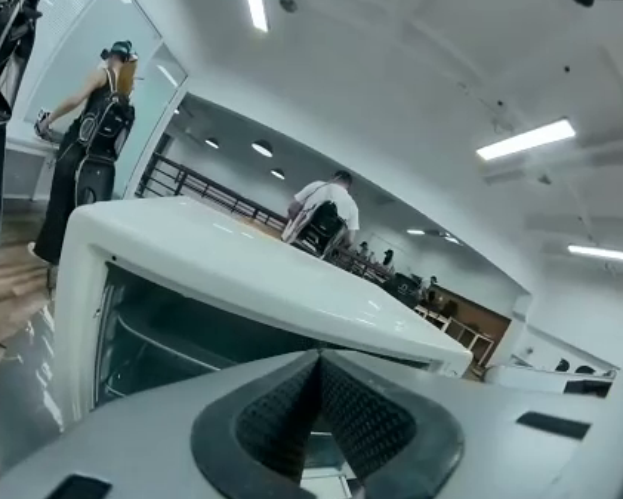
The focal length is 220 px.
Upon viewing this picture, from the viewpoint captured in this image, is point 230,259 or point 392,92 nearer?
point 230,259

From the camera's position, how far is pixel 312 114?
122.72 inches

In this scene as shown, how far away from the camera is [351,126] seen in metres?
3.14

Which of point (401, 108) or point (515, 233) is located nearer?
point (401, 108)

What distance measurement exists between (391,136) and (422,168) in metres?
0.72

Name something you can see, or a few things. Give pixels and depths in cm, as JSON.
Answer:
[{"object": "rack", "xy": [169, 339], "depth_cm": 16.3}]

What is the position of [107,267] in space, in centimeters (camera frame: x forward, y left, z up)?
(10.6, 12.1, -1.1)

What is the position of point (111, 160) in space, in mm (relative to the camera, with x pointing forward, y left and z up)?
(1076, 1263, 553)

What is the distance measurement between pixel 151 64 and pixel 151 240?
3.73 meters

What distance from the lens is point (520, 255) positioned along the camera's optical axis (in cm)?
360.0

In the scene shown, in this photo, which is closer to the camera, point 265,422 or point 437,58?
point 265,422

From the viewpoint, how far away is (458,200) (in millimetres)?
3408

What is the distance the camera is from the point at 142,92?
2220mm

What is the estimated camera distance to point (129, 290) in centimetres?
14.7

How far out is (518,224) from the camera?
3456mm

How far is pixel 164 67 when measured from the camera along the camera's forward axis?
229.7cm

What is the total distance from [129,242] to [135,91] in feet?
11.88

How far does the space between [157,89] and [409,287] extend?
14.591 feet
